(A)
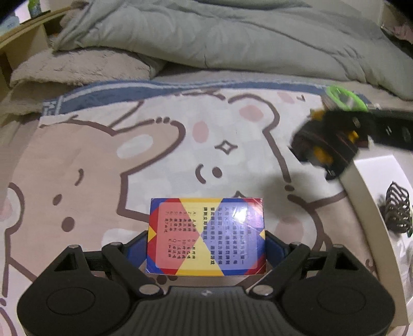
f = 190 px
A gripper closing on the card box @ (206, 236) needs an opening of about six centimetres.
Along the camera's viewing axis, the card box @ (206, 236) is thirteen centimetres out.
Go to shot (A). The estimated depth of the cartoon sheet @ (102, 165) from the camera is twenty-eight centimetres.
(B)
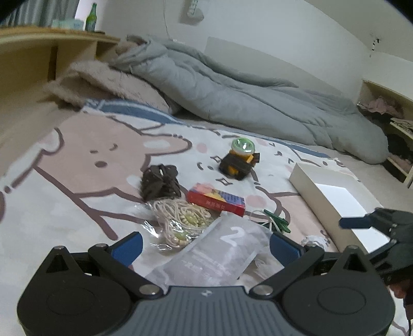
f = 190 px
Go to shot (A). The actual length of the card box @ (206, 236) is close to eight centimetres.
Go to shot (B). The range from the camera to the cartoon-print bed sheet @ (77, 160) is thirty centimetres.
